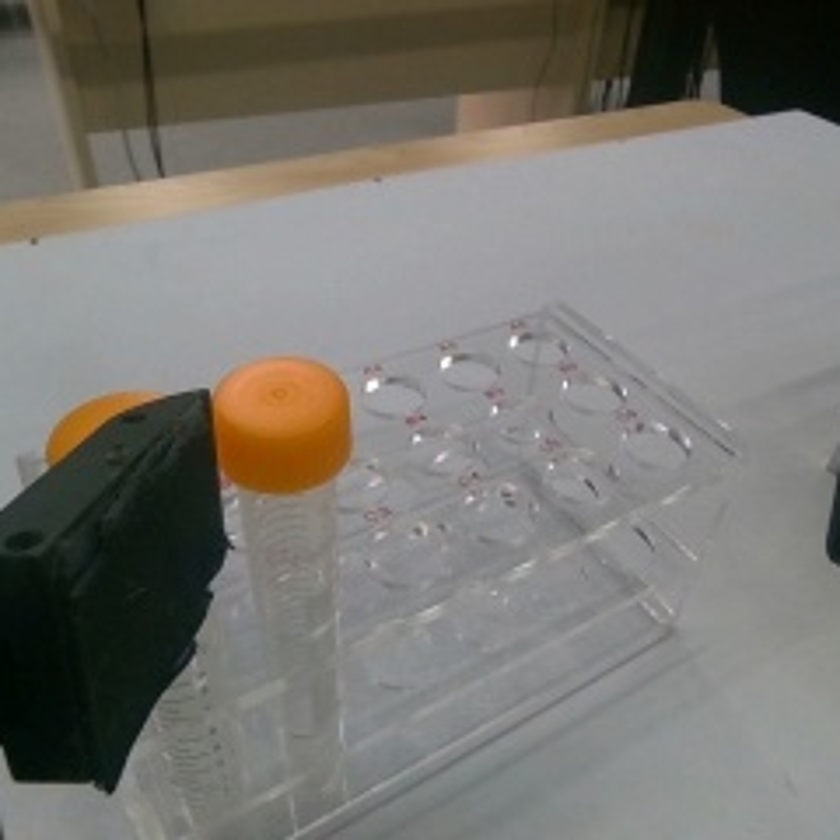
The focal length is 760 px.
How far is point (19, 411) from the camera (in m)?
0.291
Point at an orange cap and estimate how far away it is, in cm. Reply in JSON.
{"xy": [281, 407], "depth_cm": 11.2}
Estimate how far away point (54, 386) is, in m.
0.303
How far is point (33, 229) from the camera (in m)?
0.444
